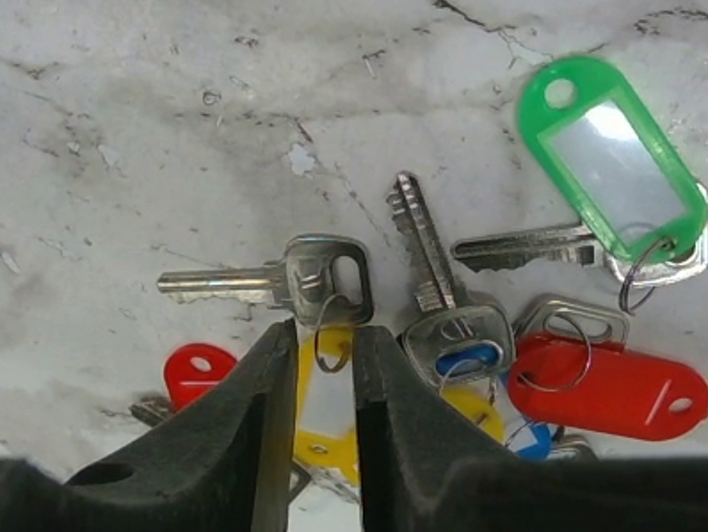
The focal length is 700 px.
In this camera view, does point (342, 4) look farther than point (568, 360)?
No

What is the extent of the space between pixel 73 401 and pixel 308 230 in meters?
0.092

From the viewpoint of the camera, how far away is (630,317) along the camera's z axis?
158 millimetres

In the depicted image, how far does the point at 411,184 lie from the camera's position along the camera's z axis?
0.486 feet

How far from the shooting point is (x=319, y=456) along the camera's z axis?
192 millimetres

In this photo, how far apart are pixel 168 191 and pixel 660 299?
0.371ft

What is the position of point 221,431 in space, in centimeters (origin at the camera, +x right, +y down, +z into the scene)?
(-1.7, 2.1, 8.8)

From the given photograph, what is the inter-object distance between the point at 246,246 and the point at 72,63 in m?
0.054

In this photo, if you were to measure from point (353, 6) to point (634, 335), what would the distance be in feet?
0.316

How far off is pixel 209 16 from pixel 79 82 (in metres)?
0.034

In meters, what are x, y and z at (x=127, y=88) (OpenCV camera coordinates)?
(-0.048, -0.038, 0.147)

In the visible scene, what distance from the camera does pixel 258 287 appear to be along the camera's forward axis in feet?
0.549

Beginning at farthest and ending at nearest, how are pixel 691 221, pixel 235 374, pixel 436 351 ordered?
pixel 436 351 → pixel 691 221 → pixel 235 374

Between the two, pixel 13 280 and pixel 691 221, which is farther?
pixel 13 280

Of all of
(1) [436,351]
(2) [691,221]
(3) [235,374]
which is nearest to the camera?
(3) [235,374]

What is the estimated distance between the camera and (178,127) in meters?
0.150

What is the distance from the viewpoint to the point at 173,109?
14.8 cm

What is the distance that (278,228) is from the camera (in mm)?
160

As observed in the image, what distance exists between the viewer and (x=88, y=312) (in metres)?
0.181

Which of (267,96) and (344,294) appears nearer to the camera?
(267,96)

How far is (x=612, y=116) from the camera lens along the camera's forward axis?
5.26 inches

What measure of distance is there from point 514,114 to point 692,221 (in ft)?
0.140

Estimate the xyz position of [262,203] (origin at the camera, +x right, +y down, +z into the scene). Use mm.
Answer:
(-21, -14, 157)
